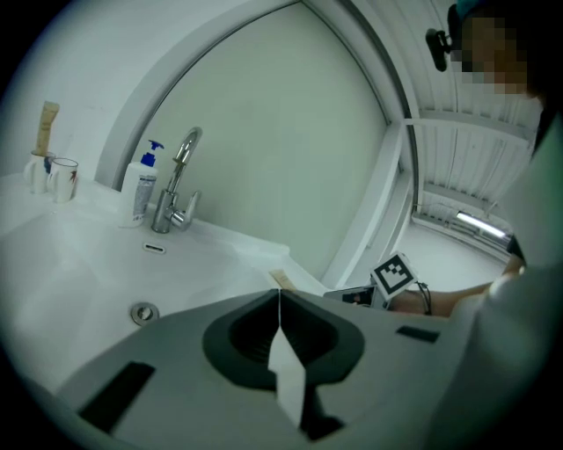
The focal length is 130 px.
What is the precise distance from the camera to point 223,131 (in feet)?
1.403

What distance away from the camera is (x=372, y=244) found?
1.819 meters

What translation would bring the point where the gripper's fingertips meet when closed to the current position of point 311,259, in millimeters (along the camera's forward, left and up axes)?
(932, -237, -226)

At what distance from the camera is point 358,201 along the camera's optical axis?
1159 mm

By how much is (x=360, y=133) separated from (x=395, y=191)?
4.889 feet

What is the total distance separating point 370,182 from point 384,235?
1.058 m

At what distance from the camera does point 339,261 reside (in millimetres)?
1204

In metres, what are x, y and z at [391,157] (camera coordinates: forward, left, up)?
(1.062, -1.139, 0.706)

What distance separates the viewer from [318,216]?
0.901 m

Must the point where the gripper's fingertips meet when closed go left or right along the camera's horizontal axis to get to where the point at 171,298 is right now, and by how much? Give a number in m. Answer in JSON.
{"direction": "left", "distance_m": 0.285}

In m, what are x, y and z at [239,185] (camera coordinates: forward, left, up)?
(0.545, 0.180, 0.170)

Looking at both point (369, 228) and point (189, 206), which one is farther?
point (369, 228)

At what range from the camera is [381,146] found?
1132 mm

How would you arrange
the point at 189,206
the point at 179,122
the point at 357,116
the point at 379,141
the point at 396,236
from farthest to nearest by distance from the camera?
the point at 396,236
the point at 379,141
the point at 357,116
the point at 179,122
the point at 189,206

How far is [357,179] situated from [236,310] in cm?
126.9

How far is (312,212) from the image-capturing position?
85.2cm

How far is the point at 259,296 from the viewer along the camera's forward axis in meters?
0.091

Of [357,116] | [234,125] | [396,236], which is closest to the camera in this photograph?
[234,125]

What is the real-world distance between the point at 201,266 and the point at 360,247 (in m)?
1.278

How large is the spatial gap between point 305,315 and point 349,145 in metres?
1.121

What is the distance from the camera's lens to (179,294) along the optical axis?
27.2 centimetres

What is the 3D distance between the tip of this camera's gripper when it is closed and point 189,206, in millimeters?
284

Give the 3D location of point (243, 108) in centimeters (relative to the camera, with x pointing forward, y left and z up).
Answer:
(42.5, 15.6, 47.6)

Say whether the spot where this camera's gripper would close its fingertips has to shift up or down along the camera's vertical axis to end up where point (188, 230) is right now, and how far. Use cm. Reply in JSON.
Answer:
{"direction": "up", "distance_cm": 3.7}

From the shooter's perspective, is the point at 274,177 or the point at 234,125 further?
the point at 274,177

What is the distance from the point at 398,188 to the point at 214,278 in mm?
2604

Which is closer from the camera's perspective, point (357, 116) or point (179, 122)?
point (179, 122)
